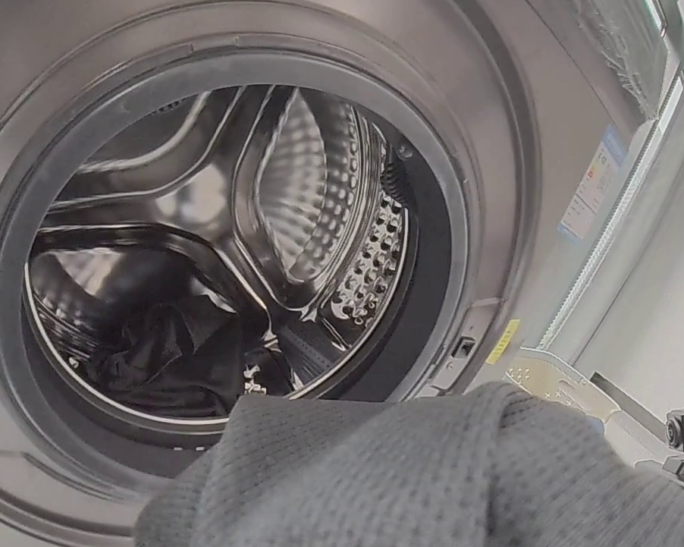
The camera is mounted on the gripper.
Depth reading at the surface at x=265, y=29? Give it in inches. 6.6 inches
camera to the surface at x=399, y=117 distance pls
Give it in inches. 8.5 inches
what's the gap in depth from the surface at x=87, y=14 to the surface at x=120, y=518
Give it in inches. 4.2 inches
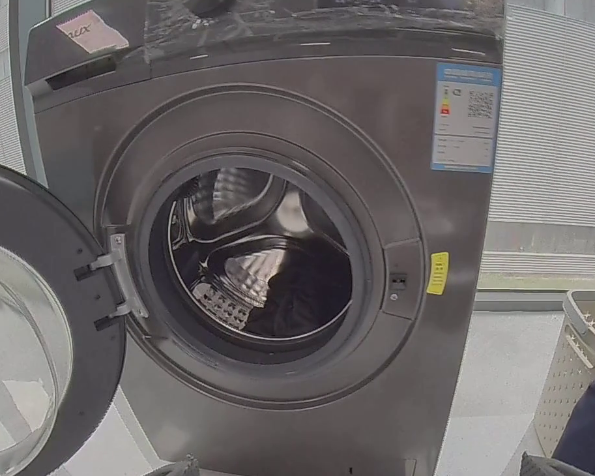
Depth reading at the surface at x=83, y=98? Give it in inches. 15.4 inches
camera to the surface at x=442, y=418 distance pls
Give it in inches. 17.7 inches
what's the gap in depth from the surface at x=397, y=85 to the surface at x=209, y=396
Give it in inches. 7.7 inches
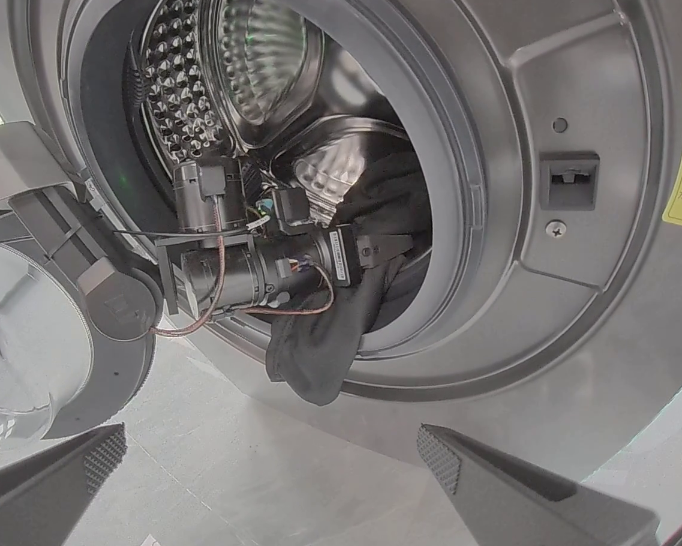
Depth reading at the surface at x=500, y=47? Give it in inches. 3.3 inches
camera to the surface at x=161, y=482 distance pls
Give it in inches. 19.9 inches
